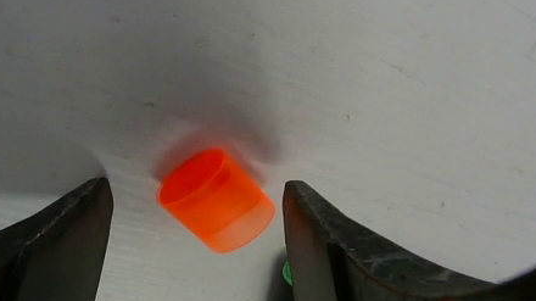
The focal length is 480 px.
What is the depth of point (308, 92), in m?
0.145
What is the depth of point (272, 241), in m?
0.184
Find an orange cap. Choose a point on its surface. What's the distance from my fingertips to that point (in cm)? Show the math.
Where the fingertips would meet: pixel (195, 188), depth: about 14.9 cm
Orange cap: pixel (210, 194), depth: about 14.2 cm
Forward = object depth - fingertip depth = 14.2 - 14.9 = -0.7 cm
Right of the fingertips: about 0.5 cm
Down from the fingertips: about 0.1 cm
Straight-line distance = sqrt(forward^2 + right^2 + down^2) = sqrt((-0.7)^2 + 0.5^2 + 0.1^2) = 0.9 cm
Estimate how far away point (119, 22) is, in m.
0.120
